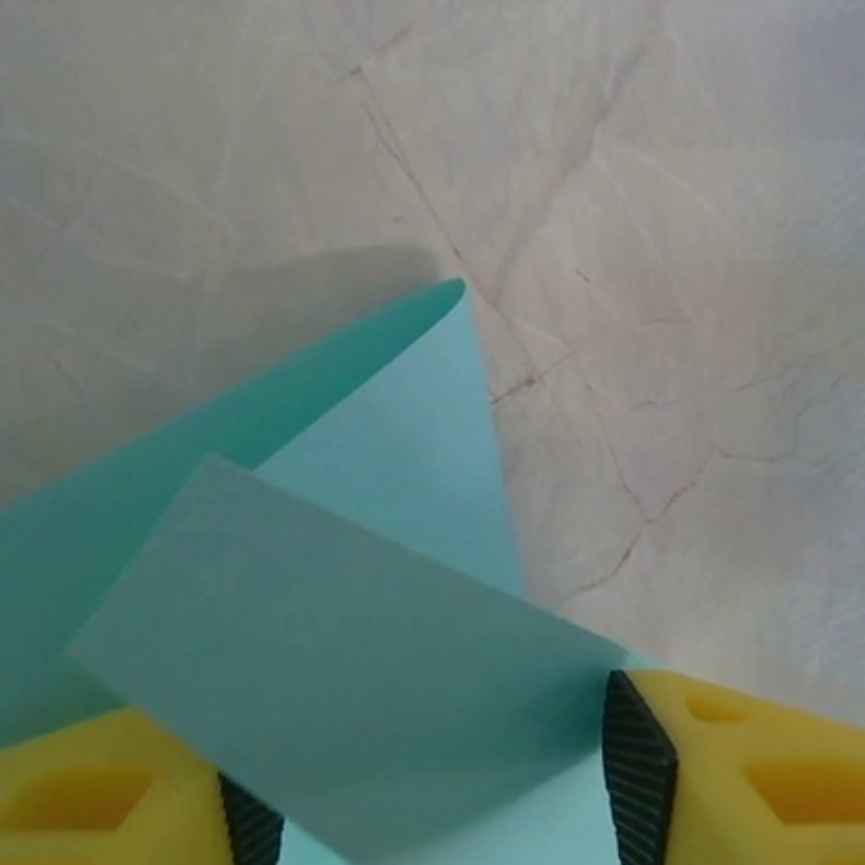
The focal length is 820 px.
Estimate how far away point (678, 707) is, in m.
0.078
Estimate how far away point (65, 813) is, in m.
0.070
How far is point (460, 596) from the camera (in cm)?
7.9
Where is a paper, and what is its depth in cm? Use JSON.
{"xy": [393, 700], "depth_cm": 7.7}
